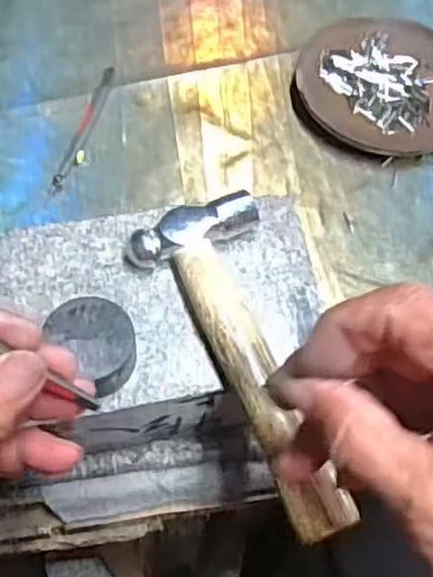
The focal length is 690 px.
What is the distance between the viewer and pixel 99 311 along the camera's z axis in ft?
0.937

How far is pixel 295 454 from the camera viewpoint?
0.237m

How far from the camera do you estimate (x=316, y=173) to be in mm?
423

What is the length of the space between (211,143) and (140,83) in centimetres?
6.6

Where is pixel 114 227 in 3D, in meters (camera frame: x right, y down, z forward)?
(-0.049, -0.029, 0.329)

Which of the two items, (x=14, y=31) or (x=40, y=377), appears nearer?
(x=40, y=377)

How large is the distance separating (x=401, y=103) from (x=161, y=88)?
0.510 ft

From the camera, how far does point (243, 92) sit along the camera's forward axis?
0.443m

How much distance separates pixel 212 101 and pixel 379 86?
0.110m

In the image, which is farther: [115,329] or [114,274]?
[114,274]

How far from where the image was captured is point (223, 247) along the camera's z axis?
0.327m

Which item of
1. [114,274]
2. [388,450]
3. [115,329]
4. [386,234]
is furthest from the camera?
[386,234]

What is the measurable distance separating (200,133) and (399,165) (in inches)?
4.93

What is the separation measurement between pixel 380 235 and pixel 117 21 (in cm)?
23.6

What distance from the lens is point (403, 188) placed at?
426mm

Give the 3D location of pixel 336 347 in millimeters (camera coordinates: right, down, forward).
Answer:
(35, 17, 208)

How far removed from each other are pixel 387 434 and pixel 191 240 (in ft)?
0.469

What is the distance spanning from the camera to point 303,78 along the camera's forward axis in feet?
1.469

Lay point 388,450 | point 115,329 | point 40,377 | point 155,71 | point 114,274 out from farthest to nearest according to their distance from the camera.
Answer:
point 155,71 → point 114,274 → point 115,329 → point 40,377 → point 388,450

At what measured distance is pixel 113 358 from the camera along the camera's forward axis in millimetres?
276

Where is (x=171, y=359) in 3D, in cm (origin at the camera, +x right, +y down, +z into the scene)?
(-1.9, 3.0, 30.0)

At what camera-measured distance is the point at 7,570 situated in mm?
373

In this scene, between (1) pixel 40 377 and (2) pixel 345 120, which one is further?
(2) pixel 345 120
